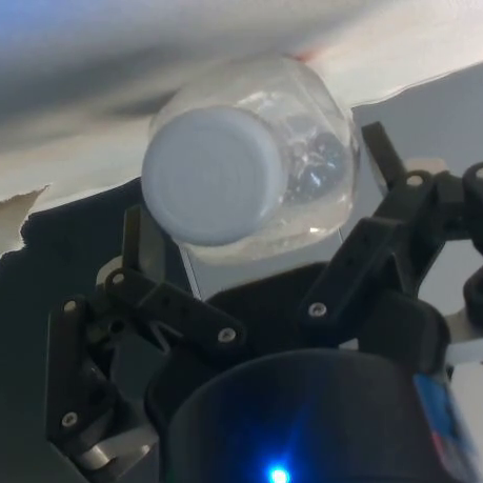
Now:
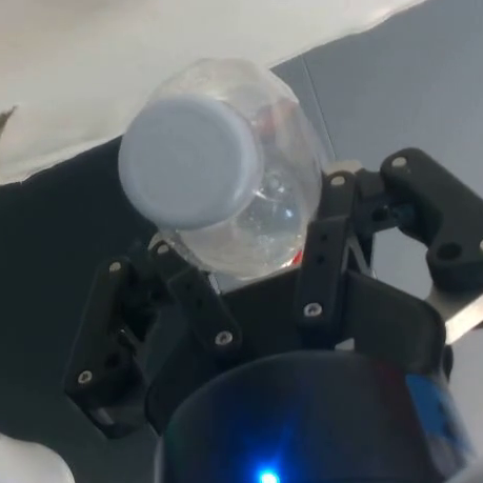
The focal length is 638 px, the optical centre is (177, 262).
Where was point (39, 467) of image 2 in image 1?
out of view
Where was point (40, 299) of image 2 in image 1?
[35, 333]
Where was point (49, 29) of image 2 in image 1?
[107, 147]
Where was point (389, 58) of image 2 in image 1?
[391, 109]
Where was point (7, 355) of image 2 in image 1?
out of view
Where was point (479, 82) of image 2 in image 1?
[478, 139]
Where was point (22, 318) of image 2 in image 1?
[15, 351]
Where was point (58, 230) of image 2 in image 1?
[57, 266]
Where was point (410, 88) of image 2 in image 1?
[410, 140]
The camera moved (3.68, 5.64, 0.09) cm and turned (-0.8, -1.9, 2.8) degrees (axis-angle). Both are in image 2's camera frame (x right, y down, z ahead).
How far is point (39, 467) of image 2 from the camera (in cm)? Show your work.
Match in image 1: out of view, so can't triangulate
Depth by eye ≈ 65.6 cm
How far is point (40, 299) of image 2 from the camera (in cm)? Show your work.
Match in image 1: (35, 333)
Lens distortion: small
With the camera's turn undone = (35, 333) rotated by (0.8, 1.9, -2.8) degrees = (61, 330)
Shift in y = 330 - 299 = 31 px
Pixels from centre = 330 - 262 = 68 px
Depth = (focal length * move down - pixels from centre * move ahead) / shift = (638 * 5.64 - 68 * 0.09) / 31 = (3598.32 - 6.12) / 31 = 3592.2 / 31 = 115.9 cm
